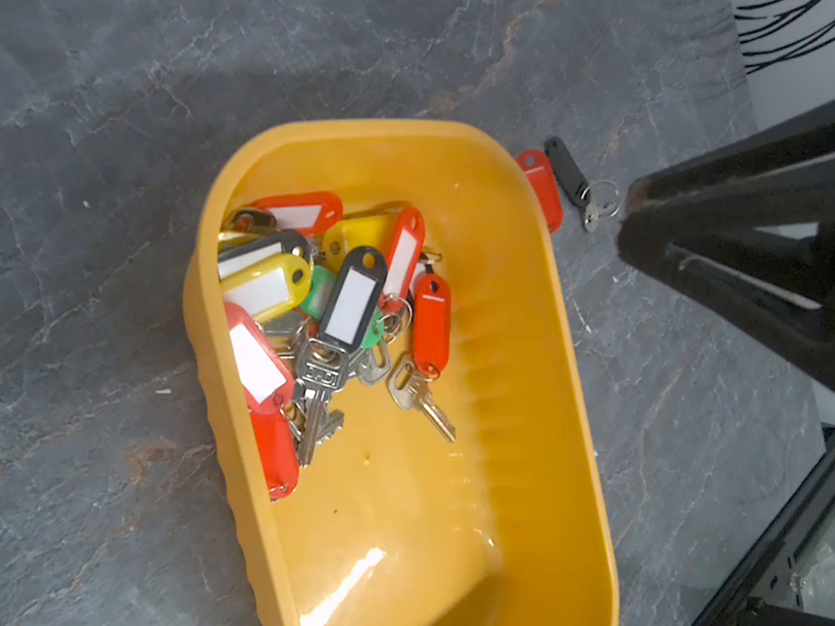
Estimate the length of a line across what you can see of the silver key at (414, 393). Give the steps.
Physical span ≈ 5.0 cm
Edge pixels: (393, 369), (455, 438)
Apparent span = sqrt((455 - 393)^2 + (438 - 369)^2) = 93 px
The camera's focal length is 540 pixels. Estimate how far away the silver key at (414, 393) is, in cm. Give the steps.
Distance = focal length * physical span / apparent span = 540 * 5.0 / 93 = 29.0 cm
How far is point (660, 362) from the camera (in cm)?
40.2
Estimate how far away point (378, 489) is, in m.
0.26
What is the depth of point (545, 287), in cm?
24.5
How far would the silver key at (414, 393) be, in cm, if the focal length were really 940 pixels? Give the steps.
Distance = focal length * physical span / apparent span = 940 * 5.0 / 93 = 50.5 cm
